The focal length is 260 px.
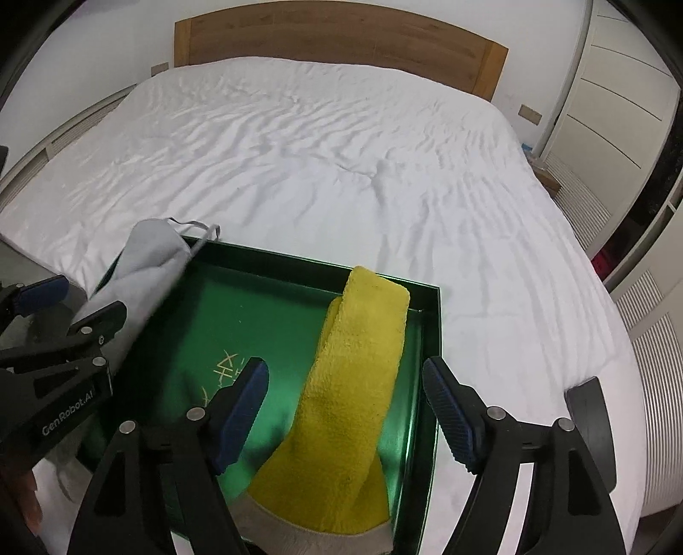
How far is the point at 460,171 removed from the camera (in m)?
0.398

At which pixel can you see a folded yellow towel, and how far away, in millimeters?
(354, 384), 127 millimeters

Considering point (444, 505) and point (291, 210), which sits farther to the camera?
point (291, 210)

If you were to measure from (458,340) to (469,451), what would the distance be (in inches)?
6.26

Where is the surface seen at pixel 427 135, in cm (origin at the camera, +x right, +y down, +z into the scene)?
(17.8, -33.2, 47.5)

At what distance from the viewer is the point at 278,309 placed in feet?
0.673

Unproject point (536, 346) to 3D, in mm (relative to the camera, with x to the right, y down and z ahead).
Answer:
(196, 55, 215)

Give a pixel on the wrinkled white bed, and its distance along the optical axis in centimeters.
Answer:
[341,149], 38.6 centimeters

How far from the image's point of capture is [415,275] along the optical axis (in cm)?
24.5

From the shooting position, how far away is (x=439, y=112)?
1.823ft

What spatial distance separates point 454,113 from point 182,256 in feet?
2.419

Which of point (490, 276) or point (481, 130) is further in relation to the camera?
point (481, 130)

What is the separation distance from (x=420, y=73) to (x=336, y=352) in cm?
128.6

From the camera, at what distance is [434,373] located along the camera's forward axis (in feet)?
0.320

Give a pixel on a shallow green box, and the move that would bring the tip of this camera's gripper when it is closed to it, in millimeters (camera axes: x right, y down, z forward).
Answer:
(431, 341), offset (64, 0, 59)

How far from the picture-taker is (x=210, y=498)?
0.134ft

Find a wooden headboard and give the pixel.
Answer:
(341,33)

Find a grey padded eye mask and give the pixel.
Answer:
[144,265]

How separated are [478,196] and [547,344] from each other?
0.814 feet

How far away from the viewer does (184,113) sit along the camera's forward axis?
0.498 m

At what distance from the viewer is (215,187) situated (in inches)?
11.66

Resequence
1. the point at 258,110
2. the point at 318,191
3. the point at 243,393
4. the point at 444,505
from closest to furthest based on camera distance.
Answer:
the point at 243,393 → the point at 444,505 → the point at 318,191 → the point at 258,110
